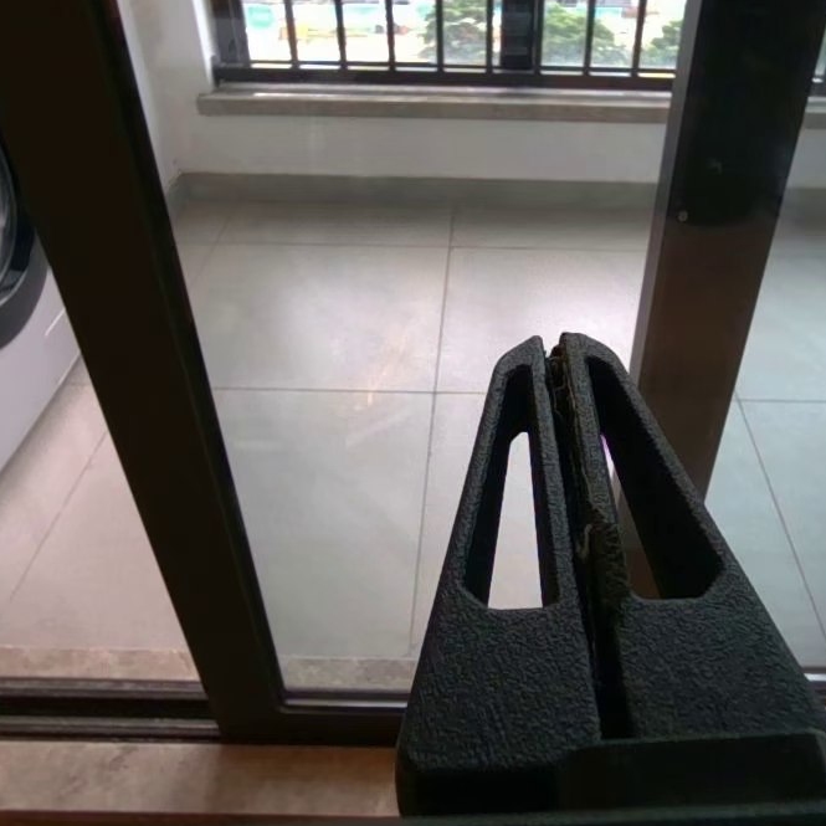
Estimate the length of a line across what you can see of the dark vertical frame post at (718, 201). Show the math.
Physical size: about 8.9 cm
Opposite edges: (659, 187), (777, 215)
Apparent size = sqrt((777 - 659)^2 + (215 - 187)^2) = 121 px
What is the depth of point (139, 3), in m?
0.49
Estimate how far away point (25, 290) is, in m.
1.34
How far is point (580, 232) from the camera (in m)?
0.59
